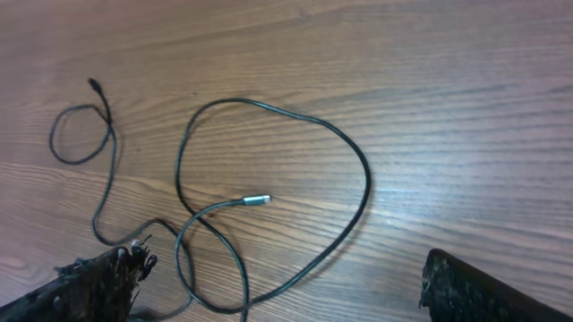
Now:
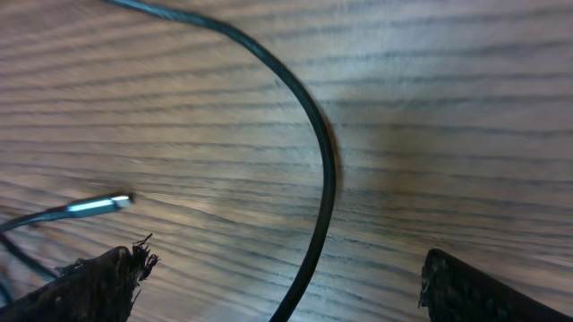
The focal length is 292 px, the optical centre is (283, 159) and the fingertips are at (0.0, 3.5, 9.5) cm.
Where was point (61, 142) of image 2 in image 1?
[237, 172]
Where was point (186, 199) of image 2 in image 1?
[299, 198]
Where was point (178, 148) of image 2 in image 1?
[297, 174]
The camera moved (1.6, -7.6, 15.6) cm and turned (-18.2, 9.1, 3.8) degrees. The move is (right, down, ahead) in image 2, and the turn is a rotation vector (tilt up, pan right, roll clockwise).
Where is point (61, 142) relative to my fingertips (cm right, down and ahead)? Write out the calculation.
Same point in image 1: (237, 172)
Lens distortion: small
Corrected for the turn = (237, 172) rotated by (18.2, -9.1, -3.8) degrees = (183, 81)
Shift in x = 183 − 61 = 122 px
Pixels from centre = 183 − 283 = -100 px
Depth = (focal length × move right − pixels from centre × move ahead) / shift = (292 × 1.6 − (-100) × 15.6) / 122 = (467.2 − (-1560)) / 122 = 2027.2 / 122 = 16.6 cm
Right of the camera ≈ -12.8 cm
Down from the camera ≈ -1.0 cm
From the fingertips = (right, down, depth) − fingertips = (-12.8, -1.0, 16.6) − (0.0, 3.5, 9.5) = (-12.8, -4.5, 7.1) cm
Between the fingers? no
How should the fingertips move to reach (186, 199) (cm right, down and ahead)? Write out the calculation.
Same point in image 1: (299, 198)
Lens distortion: small
Corrected for the turn = (299, 198) rotated by (18.2, -9.1, -3.8) degrees = (252, 105)
Shift in y = 105 − 199 = -94 px
Pixels from centre = 105 − 159 = -54 px
Depth = (focal length × move down − pixels from centre × move ahead) / shift = (292 × (-7.6) − (-54) × 15.6) / (-94) = (-2219.2 − (-842.4)) / (-94) = -1376.8 / (-94) = 14.6 cm
Right of the camera = (x − centre x) × depth / focal length = (186 − 283) × 14.6 / 292 = -4.9 cm
Down from the camera = (y − centre y) × depth / focal length = (199 − 159) × 14.6 / 292 = 2.0 cm
From the fingertips = (right, down, depth) − fingertips = (-4.9, 2.0, 14.6) − (0.0, 3.5, 9.5) = (-4.9, -1.5, 5.1) cm
Between the fingers? no
